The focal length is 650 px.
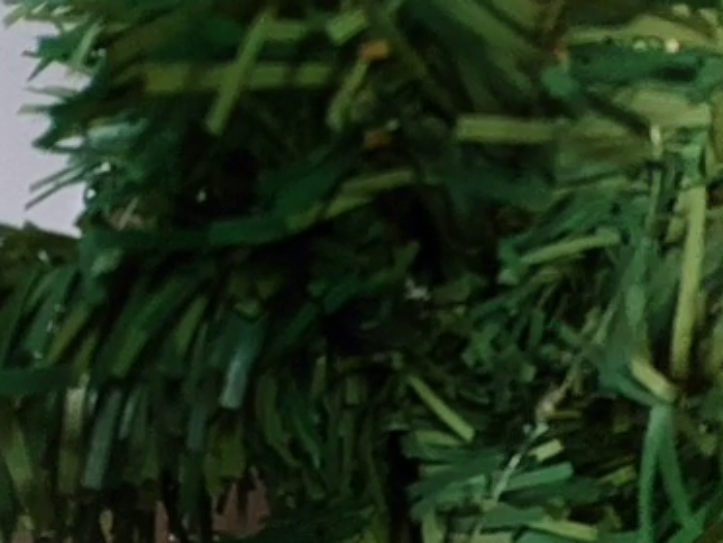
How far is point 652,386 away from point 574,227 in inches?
0.84

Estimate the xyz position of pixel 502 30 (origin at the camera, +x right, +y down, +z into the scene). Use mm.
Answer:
(12, -22, 55)

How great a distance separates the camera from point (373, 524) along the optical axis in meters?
0.10

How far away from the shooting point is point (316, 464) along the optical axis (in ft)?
0.31

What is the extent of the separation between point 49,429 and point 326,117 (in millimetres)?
44

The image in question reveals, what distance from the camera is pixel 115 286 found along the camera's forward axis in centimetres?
6.5

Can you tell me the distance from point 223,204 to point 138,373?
2.1 centimetres

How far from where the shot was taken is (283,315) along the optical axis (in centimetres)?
8.0

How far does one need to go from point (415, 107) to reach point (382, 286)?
1.07 inches

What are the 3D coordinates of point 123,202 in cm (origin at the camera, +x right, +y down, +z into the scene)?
(-2.6, -0.8, 6.8)

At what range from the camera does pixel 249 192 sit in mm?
69

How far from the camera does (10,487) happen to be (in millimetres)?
63

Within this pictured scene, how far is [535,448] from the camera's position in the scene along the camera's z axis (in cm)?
8.5

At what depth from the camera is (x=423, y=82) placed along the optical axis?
2.43 inches

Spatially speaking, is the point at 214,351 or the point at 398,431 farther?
the point at 398,431

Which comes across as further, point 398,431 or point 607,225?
point 398,431

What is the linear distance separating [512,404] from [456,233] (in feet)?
0.09

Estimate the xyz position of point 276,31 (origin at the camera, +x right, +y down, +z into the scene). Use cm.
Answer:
(-0.8, -2.1, 5.6)

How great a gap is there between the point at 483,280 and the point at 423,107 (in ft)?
0.10

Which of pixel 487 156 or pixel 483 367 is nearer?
pixel 487 156

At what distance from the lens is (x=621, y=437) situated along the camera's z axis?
0.08 metres
